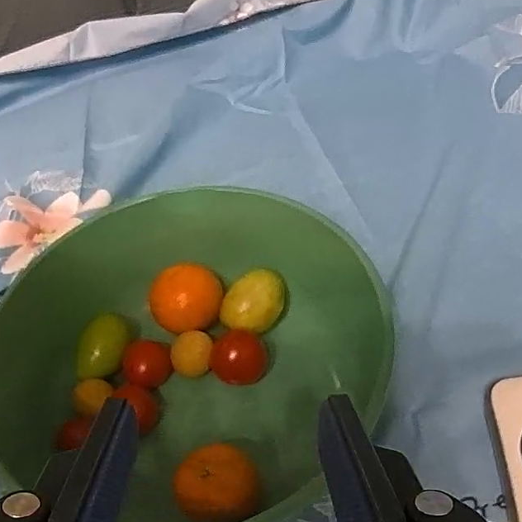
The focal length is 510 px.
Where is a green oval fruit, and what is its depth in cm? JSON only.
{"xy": [104, 338], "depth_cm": 29.4}
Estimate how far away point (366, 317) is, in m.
0.240
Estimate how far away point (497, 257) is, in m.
0.330
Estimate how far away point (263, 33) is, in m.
0.496
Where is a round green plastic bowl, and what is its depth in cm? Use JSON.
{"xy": [334, 338], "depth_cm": 27.9}
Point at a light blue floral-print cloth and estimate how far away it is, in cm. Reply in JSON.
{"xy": [457, 96], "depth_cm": 46.4}
